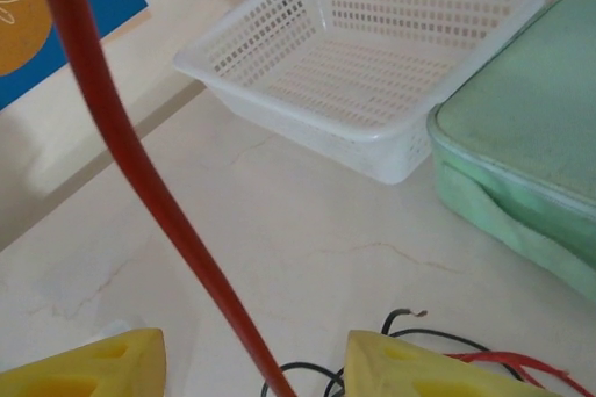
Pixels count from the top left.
1. How far does the TCP still need to travel forward to reach the level of the green pouch at (528,136)? Round it.
~22 cm.
2. Is the green pouch at (528,136) to the gripper's left or to its right?
Right.
